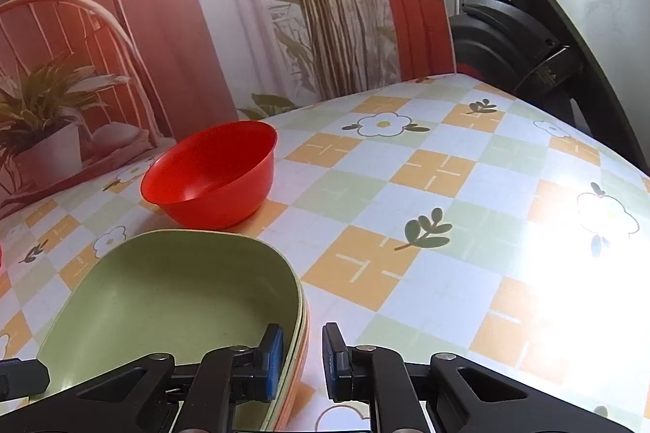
If the camera turned away from the red bowl at pixel [195, 170] by mistake, from which edge of the view would the red bowl at pixel [195, 170] leave, left or right? Answer in JSON.
Answer: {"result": "left"}
Suppose the image is mirrored across its vertical midline. Is the green plate at pixel [184, 293] then right or left of centre? Answer in JSON.
Answer: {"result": "right"}
